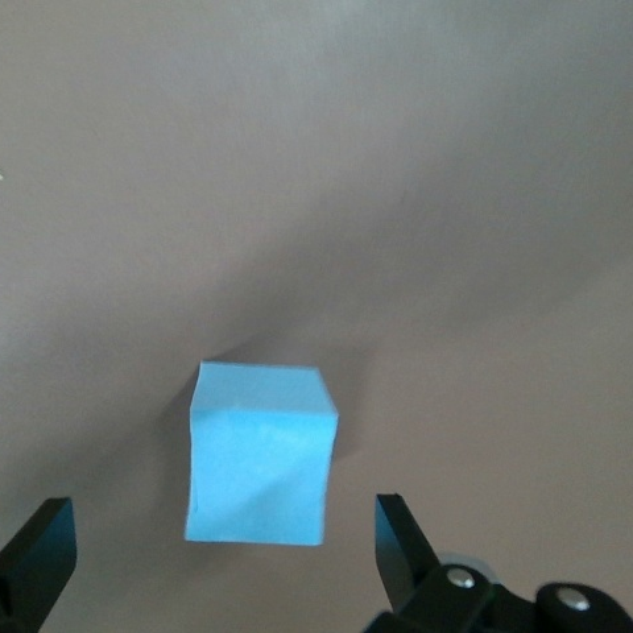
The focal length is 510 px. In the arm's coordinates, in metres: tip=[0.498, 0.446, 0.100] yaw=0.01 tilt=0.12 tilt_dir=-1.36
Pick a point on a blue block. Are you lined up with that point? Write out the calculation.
Blue block: pixel (263, 421)
Going straight down, the gripper lands at: (227, 461)
Error right in the picture ≈ 0.013 m
Error up in the picture ≈ 0.015 m
Picture right, in the arm's axes = (cos(yaw), sin(yaw)) = (cos(0.01), sin(0.01)) = (1.000, 0.010)
Picture up, in the arm's axes = (-sin(yaw), cos(yaw)) = (-0.010, 1.000)
Move = error right · picture right + error up · picture up = 0.013 · (1.000, 0.010) + 0.015 · (-0.010, 1.000) = (0.013, 0.015) m
Goal = tip + move = (0.498, 0.446) + (0.013, 0.015) = (0.511, 0.461) m
Distance to move = √(0.013² + 0.015²) = 0.01985 m
Lined up (within 0.02 m)? 0.01985 < 0.02, so yes
